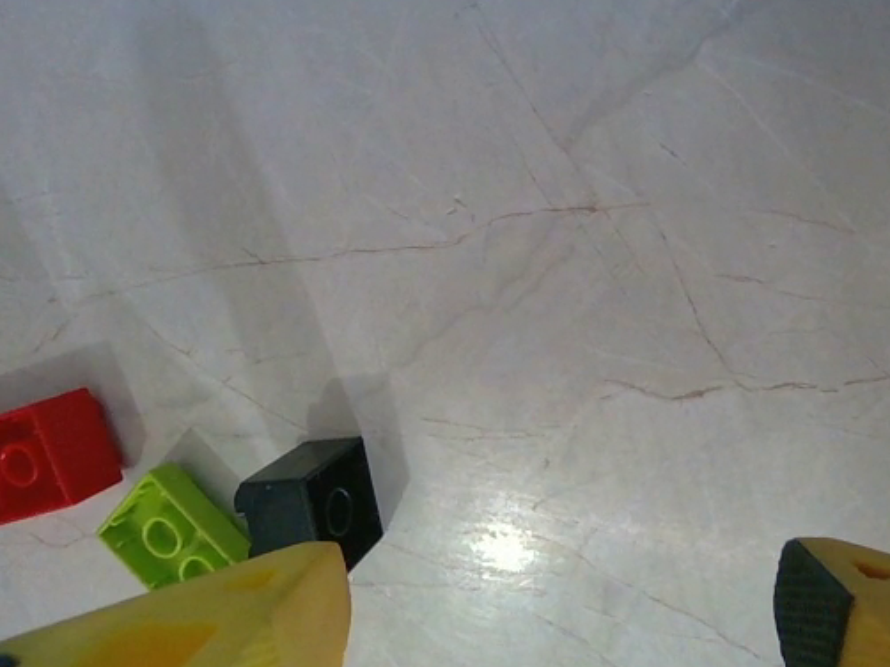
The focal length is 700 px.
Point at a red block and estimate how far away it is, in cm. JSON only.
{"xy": [57, 456], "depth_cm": 19.9}
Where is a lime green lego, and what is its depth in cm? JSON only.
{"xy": [167, 534], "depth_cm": 21.3}
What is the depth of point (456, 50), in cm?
17.5
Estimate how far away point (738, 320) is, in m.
0.17
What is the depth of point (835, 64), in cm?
15.7
